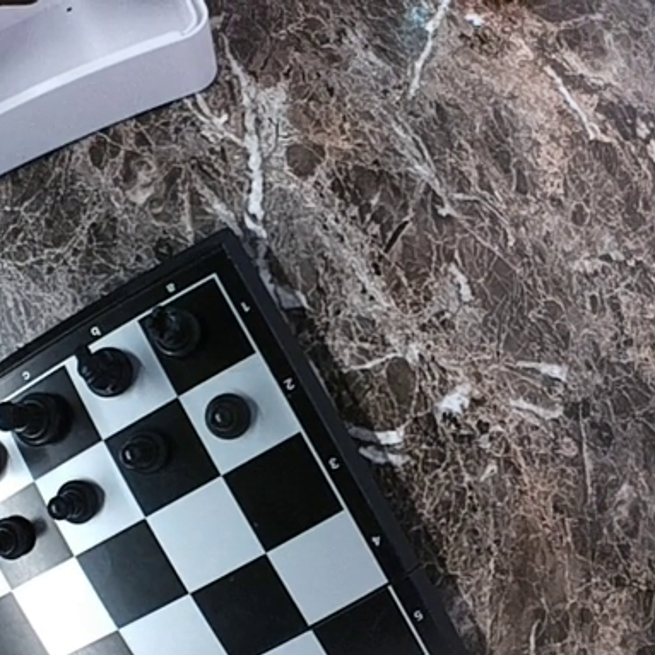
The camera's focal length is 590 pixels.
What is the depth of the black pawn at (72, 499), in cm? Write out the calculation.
Real size ~ 1.5 cm
Opposite edges: (61, 487), (91, 518)
Size in the image = sqrt((91 - 61)**2 + (518 - 487)**2) = 43 px
Distance from the camera = focal length * real size / size in the image = 590 * 1.5 / 43 = 20.6 cm
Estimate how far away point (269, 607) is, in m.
0.202
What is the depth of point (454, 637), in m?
0.203
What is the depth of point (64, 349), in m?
0.204
